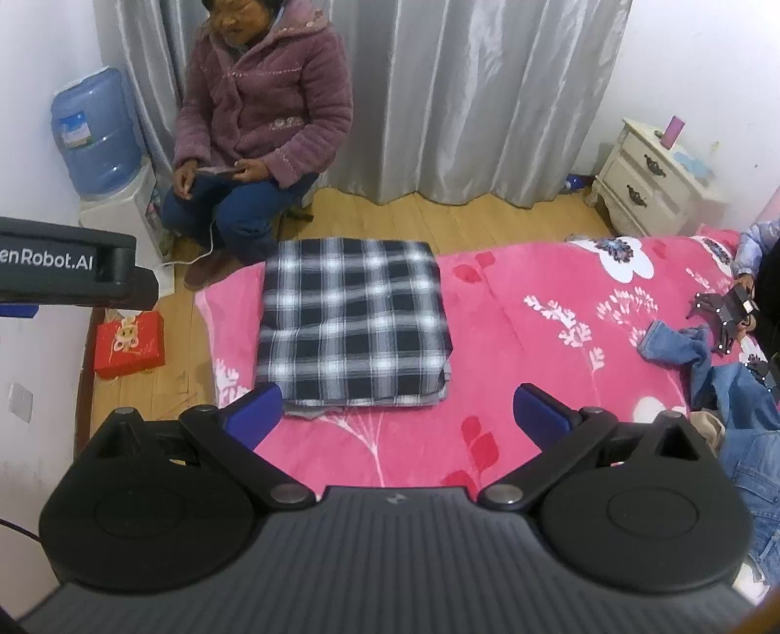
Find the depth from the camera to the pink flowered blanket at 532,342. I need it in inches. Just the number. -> 23.0
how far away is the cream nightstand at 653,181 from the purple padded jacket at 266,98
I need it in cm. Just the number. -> 151.9
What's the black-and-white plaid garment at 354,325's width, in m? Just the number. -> 0.252
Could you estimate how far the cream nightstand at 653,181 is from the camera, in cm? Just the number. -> 123.2
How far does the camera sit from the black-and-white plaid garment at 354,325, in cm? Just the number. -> 47.0
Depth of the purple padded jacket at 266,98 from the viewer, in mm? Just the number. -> 750
